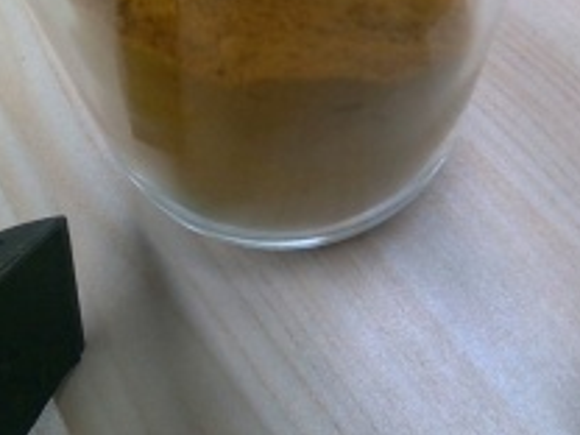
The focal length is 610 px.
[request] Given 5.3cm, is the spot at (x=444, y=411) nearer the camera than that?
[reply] no
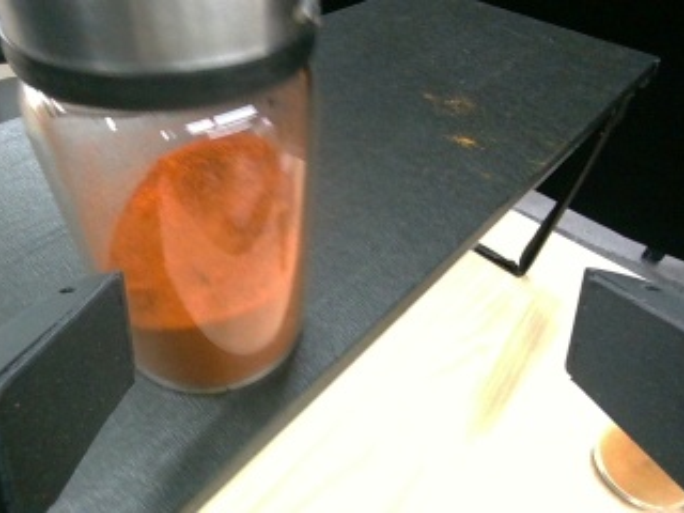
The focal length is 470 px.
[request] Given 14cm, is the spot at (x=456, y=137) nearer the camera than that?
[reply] no
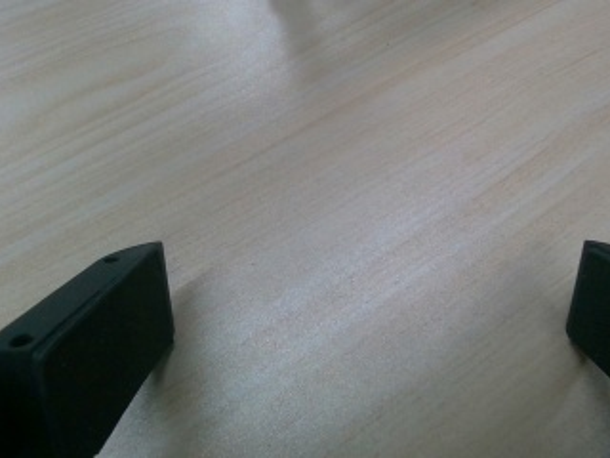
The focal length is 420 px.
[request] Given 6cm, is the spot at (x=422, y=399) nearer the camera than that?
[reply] no
